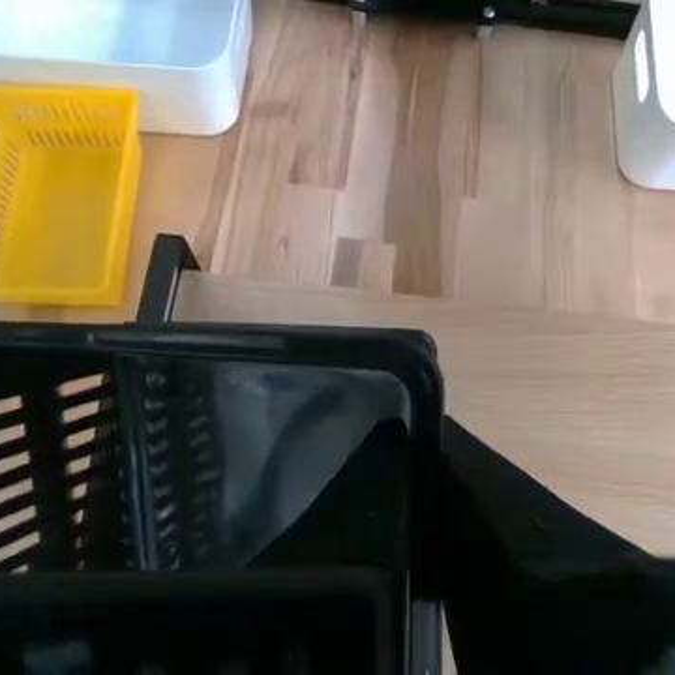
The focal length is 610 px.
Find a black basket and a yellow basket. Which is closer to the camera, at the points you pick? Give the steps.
Black basket: at (68, 443), depth ≈ 15.6 cm
Yellow basket: at (34, 233), depth ≈ 45.0 cm
Compare the depths: 15.6 < 45.0
Closer to the camera: black basket
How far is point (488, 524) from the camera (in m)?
0.07
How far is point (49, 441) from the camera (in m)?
0.15
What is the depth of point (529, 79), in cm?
50.7
